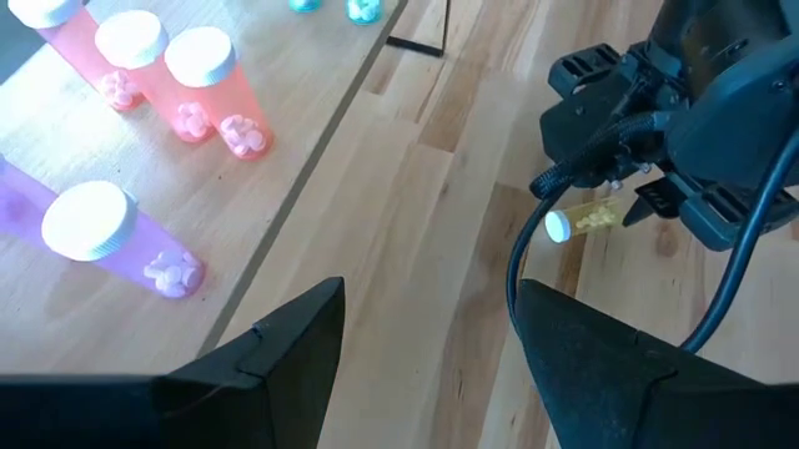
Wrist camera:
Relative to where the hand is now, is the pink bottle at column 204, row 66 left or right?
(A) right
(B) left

(B) left

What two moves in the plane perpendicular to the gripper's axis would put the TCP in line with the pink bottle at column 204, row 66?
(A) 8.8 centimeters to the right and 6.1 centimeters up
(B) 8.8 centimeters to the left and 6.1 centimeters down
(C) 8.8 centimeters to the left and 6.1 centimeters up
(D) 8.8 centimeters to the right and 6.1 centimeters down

(C) 8.8 centimeters to the left and 6.1 centimeters up

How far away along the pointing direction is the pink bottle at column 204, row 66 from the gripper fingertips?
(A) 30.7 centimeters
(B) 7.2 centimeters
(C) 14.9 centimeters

(B) 7.2 centimeters

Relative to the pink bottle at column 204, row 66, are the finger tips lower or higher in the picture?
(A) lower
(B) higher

(A) lower

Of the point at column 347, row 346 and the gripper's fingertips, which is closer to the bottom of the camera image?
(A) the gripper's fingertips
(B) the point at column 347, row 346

(B) the point at column 347, row 346

